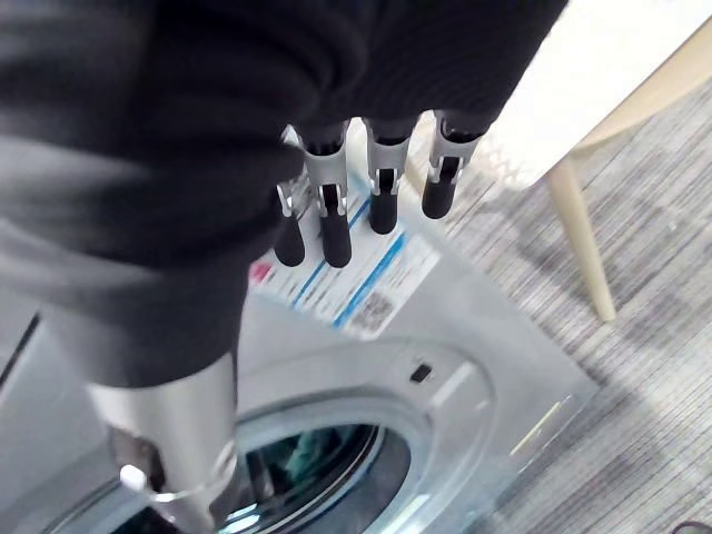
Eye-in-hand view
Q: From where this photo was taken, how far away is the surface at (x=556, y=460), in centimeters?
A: 64.8 cm
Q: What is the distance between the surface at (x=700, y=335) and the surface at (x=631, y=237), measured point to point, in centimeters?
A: 19.6 cm
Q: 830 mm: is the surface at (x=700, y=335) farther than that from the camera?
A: No
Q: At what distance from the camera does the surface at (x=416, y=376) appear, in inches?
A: 11.1 in
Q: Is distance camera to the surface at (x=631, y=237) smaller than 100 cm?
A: Yes
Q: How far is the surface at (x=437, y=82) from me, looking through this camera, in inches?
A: 2.8 in
